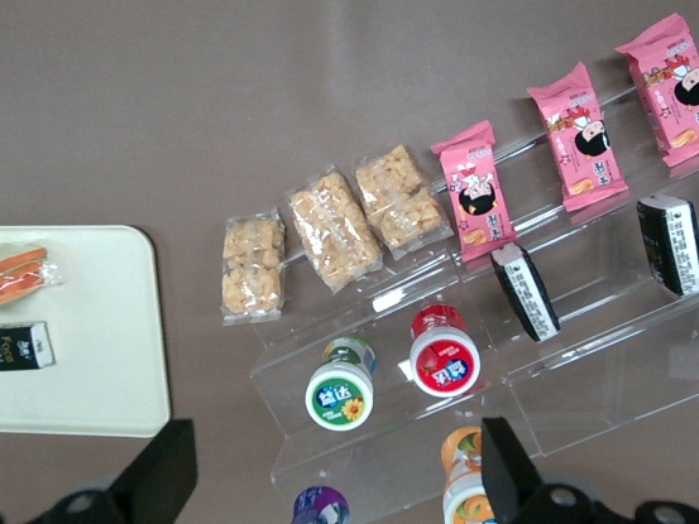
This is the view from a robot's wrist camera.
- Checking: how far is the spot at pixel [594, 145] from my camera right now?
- 42.8 cm
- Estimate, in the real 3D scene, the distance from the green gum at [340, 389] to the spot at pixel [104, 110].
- 41.3 cm
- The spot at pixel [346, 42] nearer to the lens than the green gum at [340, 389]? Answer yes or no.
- No
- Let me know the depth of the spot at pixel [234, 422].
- 61.0 cm
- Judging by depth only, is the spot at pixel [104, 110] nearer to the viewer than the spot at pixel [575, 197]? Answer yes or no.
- No
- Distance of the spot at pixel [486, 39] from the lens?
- 48.3 cm
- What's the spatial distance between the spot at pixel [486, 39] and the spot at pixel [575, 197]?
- 18.5 cm
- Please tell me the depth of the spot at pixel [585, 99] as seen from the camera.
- 42.5 cm
